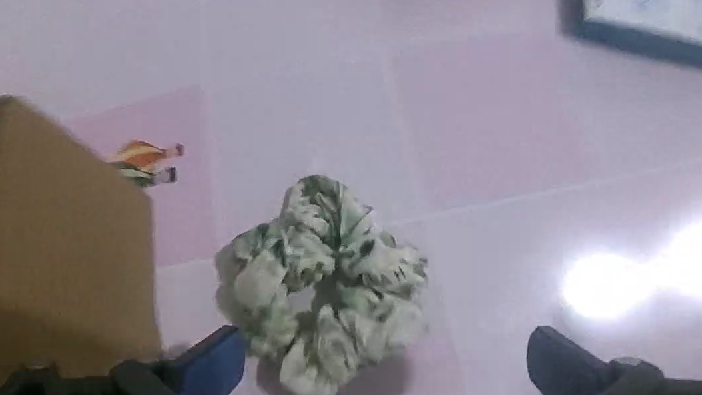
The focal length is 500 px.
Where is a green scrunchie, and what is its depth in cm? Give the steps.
Location: (322, 290)
Endpoints: (263, 223), (385, 359)
Apparent size = sqrt((385 - 263)^2 + (359 - 223)^2) = 183 px
True size ≈ 7.4 cm
Distance = focal length * true size / apparent size = 500 * 7.4 / 183 = 20.2 cm
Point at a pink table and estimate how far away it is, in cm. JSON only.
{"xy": [316, 42], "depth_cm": 25.4}
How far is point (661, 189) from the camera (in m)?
0.235
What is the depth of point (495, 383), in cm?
20.6
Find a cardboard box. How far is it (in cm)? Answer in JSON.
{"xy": [48, 190], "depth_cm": 13.9}
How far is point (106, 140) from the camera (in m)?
0.236
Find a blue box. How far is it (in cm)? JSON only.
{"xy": [661, 6], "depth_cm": 23.4}
